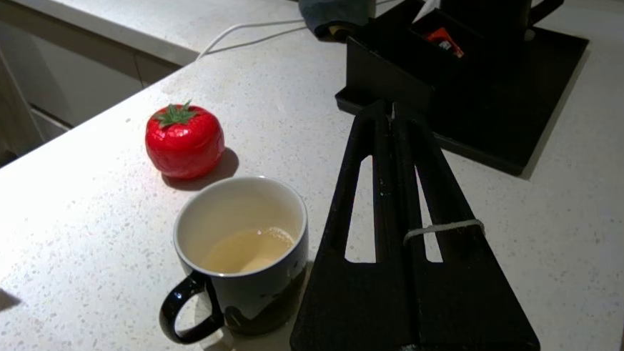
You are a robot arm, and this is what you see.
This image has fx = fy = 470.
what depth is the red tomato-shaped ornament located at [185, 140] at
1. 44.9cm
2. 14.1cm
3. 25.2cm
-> 1. 44.9cm
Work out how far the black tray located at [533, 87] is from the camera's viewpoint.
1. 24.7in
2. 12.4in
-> 1. 24.7in
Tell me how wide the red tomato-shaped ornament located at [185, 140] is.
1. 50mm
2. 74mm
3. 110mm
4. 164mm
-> 2. 74mm
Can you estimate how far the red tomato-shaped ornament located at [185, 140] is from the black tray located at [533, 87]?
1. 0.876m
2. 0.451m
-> 2. 0.451m
